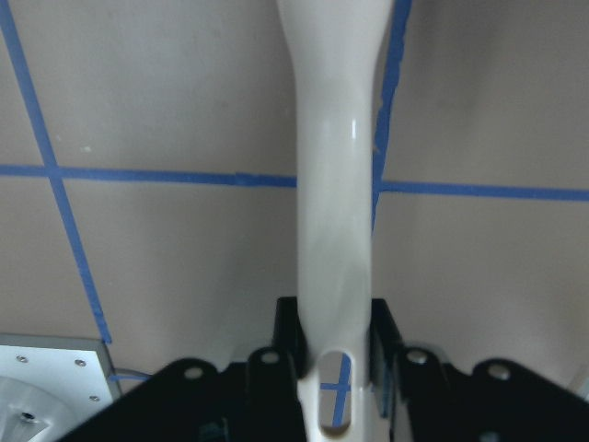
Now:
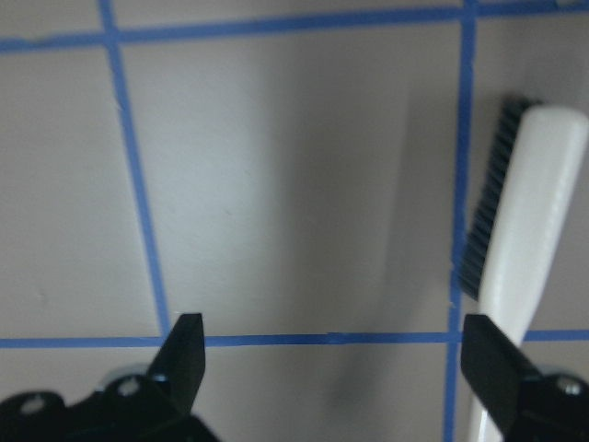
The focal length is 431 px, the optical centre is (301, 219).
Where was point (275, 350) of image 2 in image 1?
[177, 189]
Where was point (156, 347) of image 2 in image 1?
[42, 178]
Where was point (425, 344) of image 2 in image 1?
hidden
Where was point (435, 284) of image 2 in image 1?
hidden
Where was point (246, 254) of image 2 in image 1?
[133, 69]
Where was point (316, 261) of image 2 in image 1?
[218, 84]
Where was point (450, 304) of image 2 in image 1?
[374, 147]
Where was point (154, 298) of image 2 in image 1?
[29, 120]
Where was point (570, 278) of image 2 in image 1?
[512, 125]
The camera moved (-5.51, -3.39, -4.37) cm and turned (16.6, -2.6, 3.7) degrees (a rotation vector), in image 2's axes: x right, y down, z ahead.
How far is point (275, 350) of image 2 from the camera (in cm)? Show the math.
Same point in image 1: (177, 189)
Lens distortion: small
Corrected for the turn = (177, 189) rotated by (-16.6, 2.6, -3.7) degrees = (198, 323)
Shift in x = 198 - 275 = -77 px
Pixels from centre = 198 - 301 = -103 px
Depth = (focal length × move right - pixels from centre × move ahead) / shift = (431 × (-5.51) - (-103) × (-4.37)) / (-77) = (-2374.81 - 450.11) / (-77) = -2824.92 / (-77) = 36.7 cm
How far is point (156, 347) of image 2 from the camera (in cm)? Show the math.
Same point in image 1: (42, 178)
Lens distortion: small
Corrected for the turn = (42, 178) rotated by (-16.6, 2.6, -3.7) degrees = (65, 320)
Shift in x = 65 - 156 = -91 px
Pixels from centre = 65 - 301 = -236 px
Depth = (focal length × move right - pixels from centre × move ahead) / shift = (431 × (-5.51) - (-236) × (-4.37)) / (-91) = (-2374.81 - 1031.32) / (-91) = -3406.13 / (-91) = 37.4 cm
